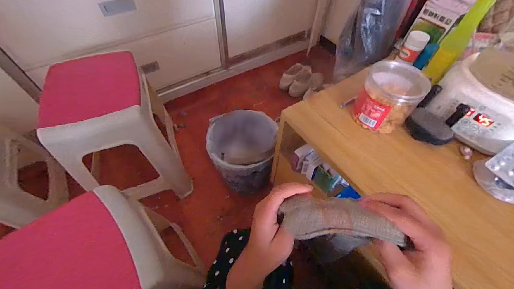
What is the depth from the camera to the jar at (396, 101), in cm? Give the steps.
Edge pixels: (406, 63), (376, 131)
Real size across the view ~ 14.0 cm
Size in the image = sqrt((406 - 376)**2 + (131 - 63)**2) = 74 px
Focal length ~ 230 px
Depth = focal length * real size / size in the image = 230 * 14.0 / 74 = 43.5 cm
